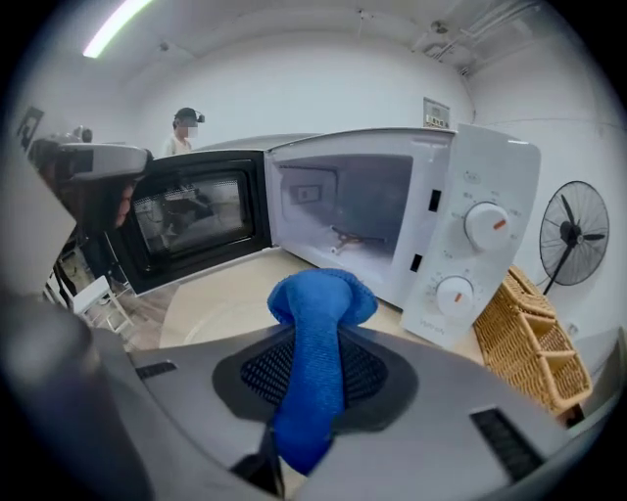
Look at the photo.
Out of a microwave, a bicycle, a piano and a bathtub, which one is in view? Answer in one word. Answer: Microwave
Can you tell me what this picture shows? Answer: A gripper holding something blue is in front of an open white microwave in a white-walled room, with a wicker basket and a fan to the right and a person in the background.
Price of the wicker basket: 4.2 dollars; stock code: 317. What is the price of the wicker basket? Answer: The wicker basket is priced at 4.2 dollars.
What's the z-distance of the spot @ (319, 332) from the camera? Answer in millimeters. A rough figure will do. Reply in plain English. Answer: The depth of the spot @ (319, 332) is 93 millimeters.
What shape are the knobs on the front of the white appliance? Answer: Round
